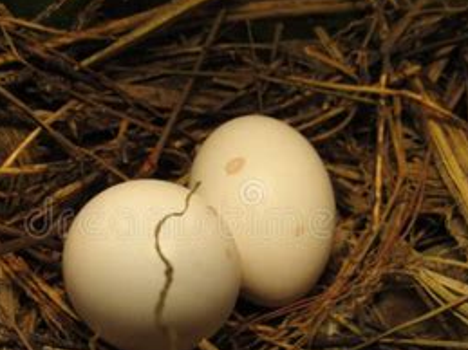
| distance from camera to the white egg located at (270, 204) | 20.1 cm |
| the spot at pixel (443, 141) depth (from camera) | 21.9 cm |
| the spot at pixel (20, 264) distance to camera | 20.8 cm |
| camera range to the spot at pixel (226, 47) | 23.4 cm |
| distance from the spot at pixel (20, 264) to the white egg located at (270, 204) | 4.1 cm |
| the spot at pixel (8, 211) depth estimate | 21.6 cm |
